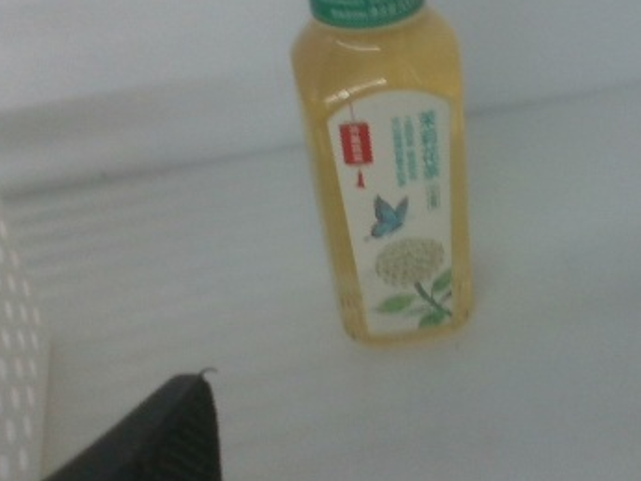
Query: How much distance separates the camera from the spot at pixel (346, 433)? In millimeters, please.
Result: Approx. 342 mm
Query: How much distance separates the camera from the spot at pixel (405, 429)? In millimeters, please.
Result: Approx. 338 mm
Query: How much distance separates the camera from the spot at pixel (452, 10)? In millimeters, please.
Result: Approx. 467 mm
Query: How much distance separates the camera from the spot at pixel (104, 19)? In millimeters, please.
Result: Approx. 450 mm
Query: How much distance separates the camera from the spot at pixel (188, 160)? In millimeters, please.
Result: Approx. 510 mm
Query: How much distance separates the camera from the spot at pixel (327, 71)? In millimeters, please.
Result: Approx. 294 mm
